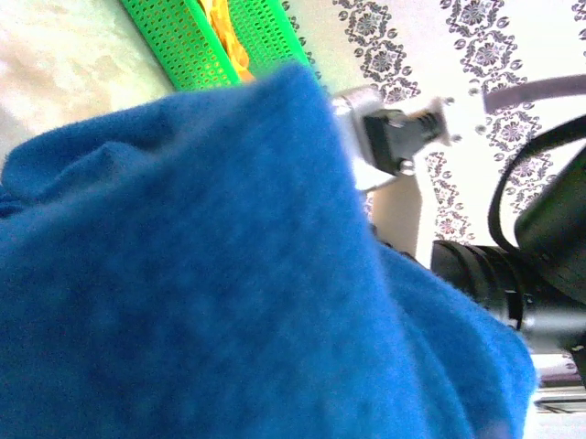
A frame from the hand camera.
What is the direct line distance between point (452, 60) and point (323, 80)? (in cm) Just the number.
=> 19.9
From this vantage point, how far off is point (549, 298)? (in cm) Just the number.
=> 16.4
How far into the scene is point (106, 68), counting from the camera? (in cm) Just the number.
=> 36.1
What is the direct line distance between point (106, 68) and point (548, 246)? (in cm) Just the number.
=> 39.7
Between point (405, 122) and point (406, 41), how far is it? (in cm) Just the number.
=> 48.2
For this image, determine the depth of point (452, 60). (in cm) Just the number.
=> 52.6
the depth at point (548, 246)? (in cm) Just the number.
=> 14.8
